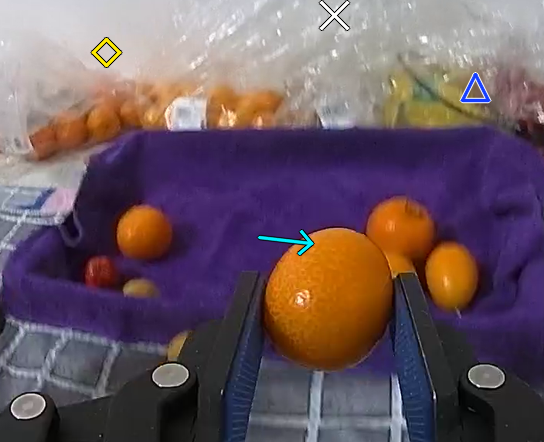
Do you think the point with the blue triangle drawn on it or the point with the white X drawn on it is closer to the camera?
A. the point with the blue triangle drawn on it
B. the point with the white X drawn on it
A. the point with the blue triangle drawn on it
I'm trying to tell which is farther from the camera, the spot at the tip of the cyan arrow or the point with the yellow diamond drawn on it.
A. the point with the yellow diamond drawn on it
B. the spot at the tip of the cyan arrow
A. the point with the yellow diamond drawn on it
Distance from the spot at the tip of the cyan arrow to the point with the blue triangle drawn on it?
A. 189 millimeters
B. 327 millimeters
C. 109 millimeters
B. 327 millimeters
